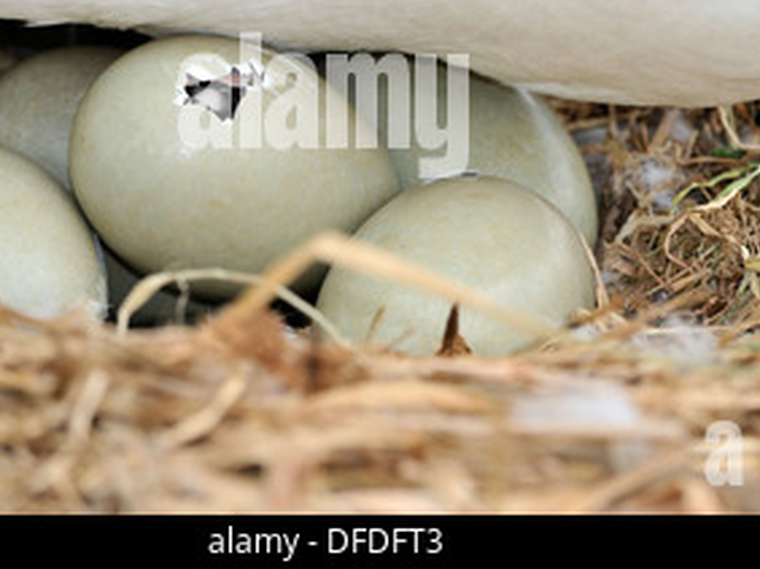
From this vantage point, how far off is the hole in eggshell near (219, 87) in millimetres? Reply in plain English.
Roughly 732 mm from the viewpoint.

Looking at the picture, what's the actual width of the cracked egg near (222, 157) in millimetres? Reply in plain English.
Something like 83 mm.

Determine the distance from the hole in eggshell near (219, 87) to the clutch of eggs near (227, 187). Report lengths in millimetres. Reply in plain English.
Around 32 mm.

